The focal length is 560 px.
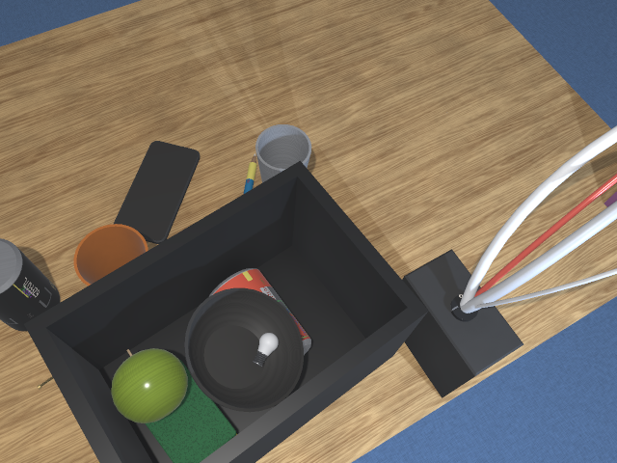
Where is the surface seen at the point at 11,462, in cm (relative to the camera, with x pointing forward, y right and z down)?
(59.4, -31.5, 24.5)

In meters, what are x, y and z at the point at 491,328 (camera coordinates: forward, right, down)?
(0.562, 0.183, 0.097)

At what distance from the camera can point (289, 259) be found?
713mm

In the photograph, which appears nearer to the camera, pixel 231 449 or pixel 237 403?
pixel 231 449

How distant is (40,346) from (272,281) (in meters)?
0.288

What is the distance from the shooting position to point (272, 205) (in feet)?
1.936

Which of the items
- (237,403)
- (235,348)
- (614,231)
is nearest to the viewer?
(237,403)

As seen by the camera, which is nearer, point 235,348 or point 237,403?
point 237,403

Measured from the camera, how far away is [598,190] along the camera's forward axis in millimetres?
493

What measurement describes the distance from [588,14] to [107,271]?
2.180 metres

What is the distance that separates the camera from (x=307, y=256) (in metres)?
0.693

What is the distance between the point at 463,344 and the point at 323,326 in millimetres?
183

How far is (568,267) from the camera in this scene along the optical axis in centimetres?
73.4

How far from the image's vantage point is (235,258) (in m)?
0.637

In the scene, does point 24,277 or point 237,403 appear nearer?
point 237,403

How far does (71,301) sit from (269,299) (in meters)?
0.188

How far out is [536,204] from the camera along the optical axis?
0.486m

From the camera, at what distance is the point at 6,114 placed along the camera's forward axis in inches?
31.12

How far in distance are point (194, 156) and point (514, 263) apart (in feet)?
1.456

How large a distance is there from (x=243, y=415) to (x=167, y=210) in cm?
27.7

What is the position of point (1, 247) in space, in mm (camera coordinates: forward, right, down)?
(571, -313, 16)

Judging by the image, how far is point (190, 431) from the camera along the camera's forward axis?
1.916ft

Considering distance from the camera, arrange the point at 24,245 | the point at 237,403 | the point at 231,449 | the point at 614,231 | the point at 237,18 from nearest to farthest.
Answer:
the point at 231,449, the point at 237,403, the point at 24,245, the point at 614,231, the point at 237,18
